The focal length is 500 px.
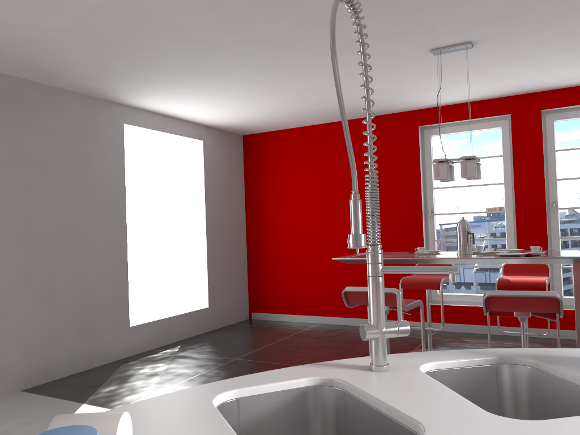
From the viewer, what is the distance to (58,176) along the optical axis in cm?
451

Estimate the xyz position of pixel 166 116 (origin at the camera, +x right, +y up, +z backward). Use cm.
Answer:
(-142, 116, -579)

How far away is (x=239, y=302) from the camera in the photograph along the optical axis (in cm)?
690

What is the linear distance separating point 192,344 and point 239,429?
4669 mm

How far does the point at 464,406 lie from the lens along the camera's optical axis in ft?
3.23

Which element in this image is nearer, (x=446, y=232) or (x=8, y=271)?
(x=8, y=271)

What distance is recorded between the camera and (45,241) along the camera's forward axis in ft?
14.3

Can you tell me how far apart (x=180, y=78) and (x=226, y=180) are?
2.45 metres

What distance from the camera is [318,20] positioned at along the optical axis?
3294 millimetres

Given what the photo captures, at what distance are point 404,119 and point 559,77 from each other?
1.71m

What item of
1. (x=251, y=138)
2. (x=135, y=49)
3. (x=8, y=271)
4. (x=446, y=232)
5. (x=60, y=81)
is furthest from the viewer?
(x=251, y=138)

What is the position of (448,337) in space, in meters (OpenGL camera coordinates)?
(1.72, -1.30, -5.45)

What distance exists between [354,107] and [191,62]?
230cm

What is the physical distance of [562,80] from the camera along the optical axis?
4941 mm

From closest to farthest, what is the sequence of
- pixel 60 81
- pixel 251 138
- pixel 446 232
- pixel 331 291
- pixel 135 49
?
pixel 135 49, pixel 60 81, pixel 446 232, pixel 331 291, pixel 251 138

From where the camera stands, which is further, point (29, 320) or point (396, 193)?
point (396, 193)

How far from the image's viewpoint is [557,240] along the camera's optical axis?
17.5ft

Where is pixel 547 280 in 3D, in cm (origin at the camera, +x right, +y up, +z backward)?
(214, -52, -417)

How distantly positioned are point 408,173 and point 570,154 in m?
1.70

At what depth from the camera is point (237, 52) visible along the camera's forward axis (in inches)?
151

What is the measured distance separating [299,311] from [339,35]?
13.3 ft

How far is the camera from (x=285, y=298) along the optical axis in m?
6.81
